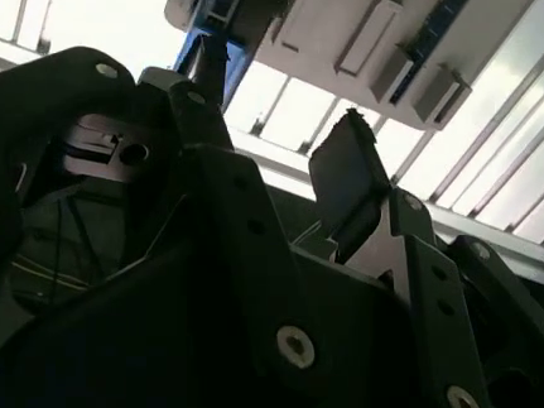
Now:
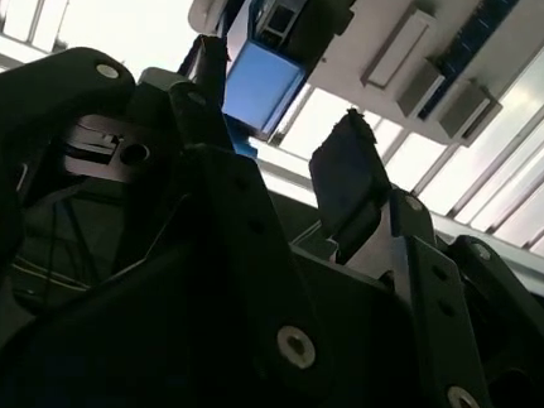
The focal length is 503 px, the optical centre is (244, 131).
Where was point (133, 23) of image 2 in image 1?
[112, 20]
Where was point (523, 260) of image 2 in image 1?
[507, 244]
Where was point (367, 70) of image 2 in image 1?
[340, 58]
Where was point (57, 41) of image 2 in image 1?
[41, 39]
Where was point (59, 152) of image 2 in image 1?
on the gripper
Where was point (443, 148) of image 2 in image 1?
[421, 134]
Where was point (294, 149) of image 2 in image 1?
[280, 141]
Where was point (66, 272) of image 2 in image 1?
[74, 273]
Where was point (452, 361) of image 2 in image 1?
on the gripper
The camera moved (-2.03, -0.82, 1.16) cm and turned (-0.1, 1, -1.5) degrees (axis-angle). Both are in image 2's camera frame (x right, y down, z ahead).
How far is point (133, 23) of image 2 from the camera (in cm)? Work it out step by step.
Same point in image 1: (112, 20)
Lens distortion: small
Corrected for the turn = (112, 20) rotated by (0.1, -1, 1.5) degrees = (106, 15)
Parallax in x = 106 - 133 = -27 px
Pixels from centre = 106 - 244 = -138 px
Depth = (focal length * move right - pixels from centre * move ahead) / parallax = (503 * (-2.03) - (-138) * 1.16) / (-27) = (-1021.09 - (-160.08)) / (-27) = -861.01 / (-27) = 31.9 cm
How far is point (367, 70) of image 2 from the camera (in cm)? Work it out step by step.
Same point in image 1: (340, 58)
Lens distortion: small
Corrected for the turn = (340, 58) rotated by (0.1, -1, 1.5) degrees = (333, 60)
Parallax in x = 333 - 367 = -34 px
Pixels from centre = 333 - 244 = 89 px
Depth = (focal length * move right - pixels from centre * move ahead) / parallax = (503 * (-2.03) - 89 * 1.16) / (-34) = (-1021.09 - 103.24) / (-34) = -1124.33 / (-34) = 33.1 cm
